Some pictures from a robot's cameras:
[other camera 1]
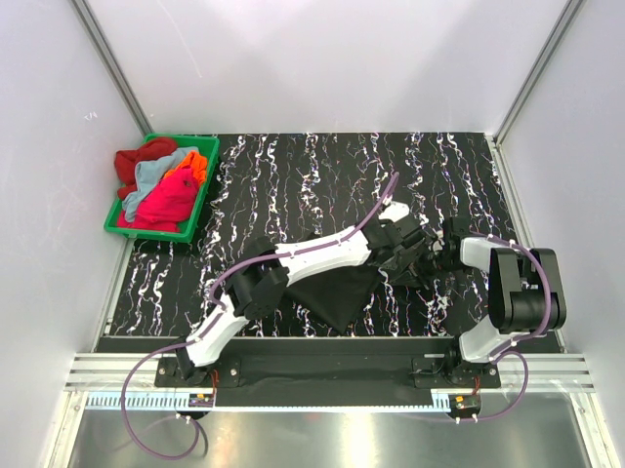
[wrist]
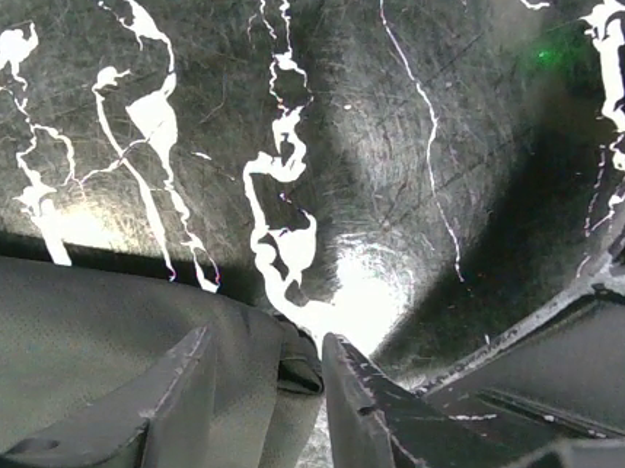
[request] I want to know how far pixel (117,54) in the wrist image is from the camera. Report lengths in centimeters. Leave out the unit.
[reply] 17.8
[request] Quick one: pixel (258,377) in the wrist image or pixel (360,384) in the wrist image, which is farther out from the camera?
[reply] pixel (258,377) in the wrist image
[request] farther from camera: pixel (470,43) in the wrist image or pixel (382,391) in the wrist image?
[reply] pixel (470,43) in the wrist image
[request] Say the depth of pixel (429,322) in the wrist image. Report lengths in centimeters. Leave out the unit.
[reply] 20.3
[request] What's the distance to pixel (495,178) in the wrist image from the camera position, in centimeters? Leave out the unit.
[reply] 19.5
